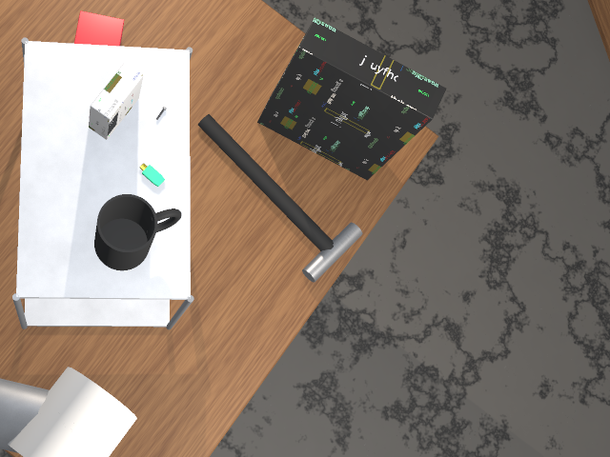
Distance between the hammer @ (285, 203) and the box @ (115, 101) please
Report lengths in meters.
Approximately 0.43m.
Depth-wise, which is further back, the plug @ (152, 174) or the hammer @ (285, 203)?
the hammer
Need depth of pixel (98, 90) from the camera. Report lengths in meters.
Roughly 1.29m from the viewpoint.
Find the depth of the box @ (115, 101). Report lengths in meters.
1.20m.
